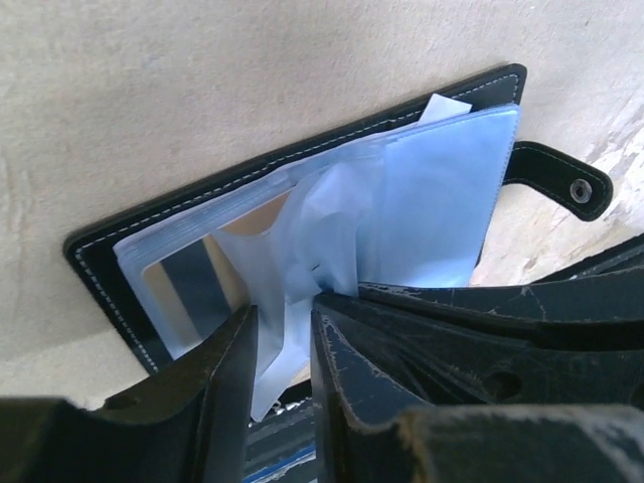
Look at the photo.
Operator: How far is the point at (284,101) from me, looking through this camera? No need to be exact.
Robot: about 12 cm
Operator: Depth of the point at (43,379) from the viewer? No need to be exact.
Robot: about 13 cm
Operator: How far does the point at (524,290) lie from the point of view of this shot? No need to be exact.
Robot: about 13 cm
Operator: Please report the distance between the lens and the point at (154,243). No need to be exact.
Robot: about 12 cm
Operator: The point at (61,259) — depth? No need to be exact.
Robot: about 11 cm
Operator: dist the point at (453,217) to the point at (524,290)? No need to be exact.
Robot: about 5 cm
